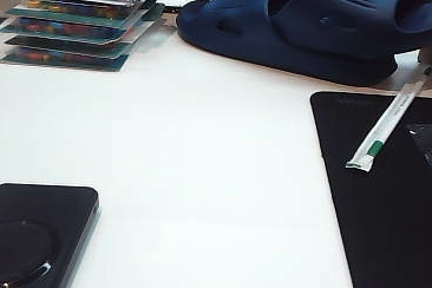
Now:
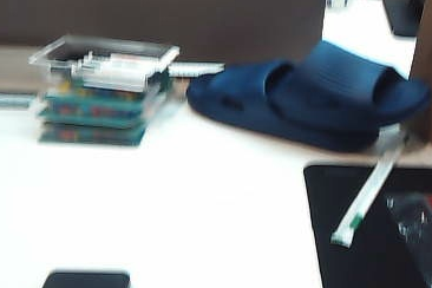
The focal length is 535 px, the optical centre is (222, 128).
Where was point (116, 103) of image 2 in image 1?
[94, 19]
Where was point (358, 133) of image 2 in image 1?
[373, 61]
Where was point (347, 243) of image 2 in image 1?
[366, 167]
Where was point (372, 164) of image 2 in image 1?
[391, 94]
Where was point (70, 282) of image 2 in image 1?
[20, 196]
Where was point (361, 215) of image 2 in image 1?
[381, 143]
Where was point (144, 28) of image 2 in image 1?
out of view
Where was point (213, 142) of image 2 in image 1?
[205, 69]
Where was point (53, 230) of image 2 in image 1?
[8, 149]
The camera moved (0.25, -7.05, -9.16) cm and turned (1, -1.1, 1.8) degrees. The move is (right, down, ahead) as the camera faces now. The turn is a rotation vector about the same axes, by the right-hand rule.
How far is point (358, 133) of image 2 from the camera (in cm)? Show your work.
In image 1: (373, 61)
Lens distortion: small
With the camera's turn undone = (373, 61) rotated by (-1, 1.1, -1.8) degrees = (382, 65)
Shift in y = 65 - 133 = -68 px
Pixels from centre = 65 - 128 = -63 px
Depth = (focal length × move down - pixels from centre × move ahead) / shift = (535 × (-7.05) - (-63) × (-9.16)) / (-68) = (-3771.75 - 577.08) / (-68) = -4348.83 / (-68) = 64.0 cm
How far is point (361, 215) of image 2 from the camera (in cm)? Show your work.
In image 1: (381, 143)
Lens distortion: small
With the camera's turn undone = (381, 143) rotated by (-1, 1.1, -1.8) degrees = (393, 147)
Shift in y = 147 - 215 = -68 px
Pixels from centre = 147 - 128 = 19 px
Depth = (focal length × move down - pixels from centre × move ahead) / shift = (535 × (-7.05) - 19 × (-9.16)) / (-68) = (-3771.75 - (-174.04)) / (-68) = -3597.71 / (-68) = 52.9 cm
